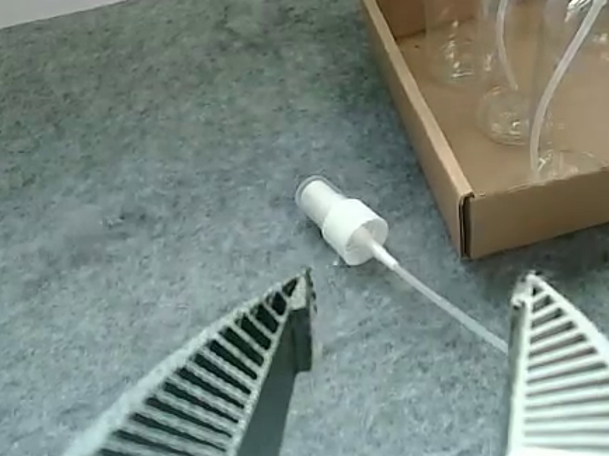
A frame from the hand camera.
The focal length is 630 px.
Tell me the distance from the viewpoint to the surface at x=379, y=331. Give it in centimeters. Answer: 24.2 centimeters
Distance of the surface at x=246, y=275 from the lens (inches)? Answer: 10.6 inches
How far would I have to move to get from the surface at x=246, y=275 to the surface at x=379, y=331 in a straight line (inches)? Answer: 2.5 inches
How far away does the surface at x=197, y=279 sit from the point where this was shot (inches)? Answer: 10.8 inches
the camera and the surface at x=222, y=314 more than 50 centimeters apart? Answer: no
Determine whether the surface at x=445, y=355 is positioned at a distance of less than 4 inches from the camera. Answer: no
